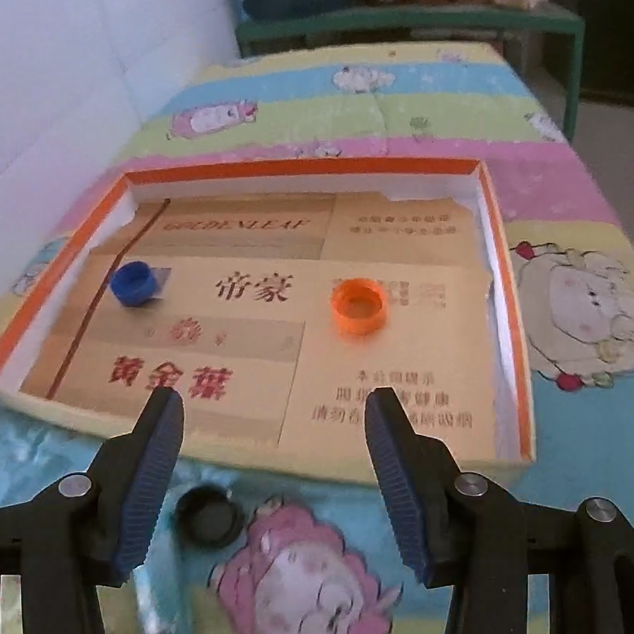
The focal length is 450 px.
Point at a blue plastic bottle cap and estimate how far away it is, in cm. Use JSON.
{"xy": [136, 285], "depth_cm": 28.4}
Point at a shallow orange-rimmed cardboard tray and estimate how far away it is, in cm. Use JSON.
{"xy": [506, 292], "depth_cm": 21.6}
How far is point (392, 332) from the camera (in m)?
0.238
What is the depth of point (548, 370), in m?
0.203
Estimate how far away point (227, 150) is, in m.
0.445
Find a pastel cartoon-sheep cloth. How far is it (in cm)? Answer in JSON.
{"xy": [572, 160], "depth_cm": 33.7}
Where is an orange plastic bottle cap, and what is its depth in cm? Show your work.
Location: (359, 308)
Endpoints: (331, 308), (387, 308)
Size in the image = 387 - 331 = 56 px
Physical size: about 3.2 cm
Distance from the camera = focal length * physical size / size in the image = 450 * 3.2 / 56 = 25.7 cm
